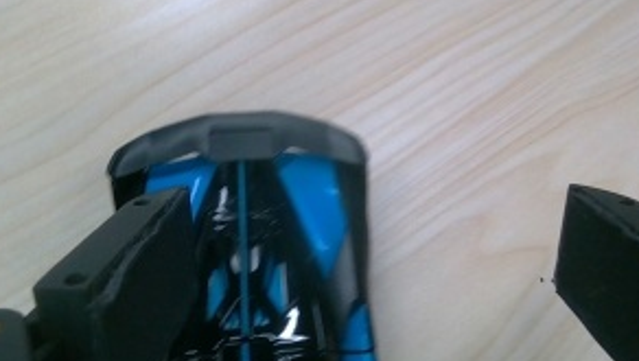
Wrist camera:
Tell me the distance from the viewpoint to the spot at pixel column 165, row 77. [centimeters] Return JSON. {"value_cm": 17.4}
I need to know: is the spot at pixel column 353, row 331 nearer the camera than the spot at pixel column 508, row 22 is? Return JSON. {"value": true}
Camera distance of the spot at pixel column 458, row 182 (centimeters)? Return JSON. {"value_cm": 16.5}
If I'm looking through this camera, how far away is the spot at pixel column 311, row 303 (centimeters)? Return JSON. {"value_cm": 11.9}
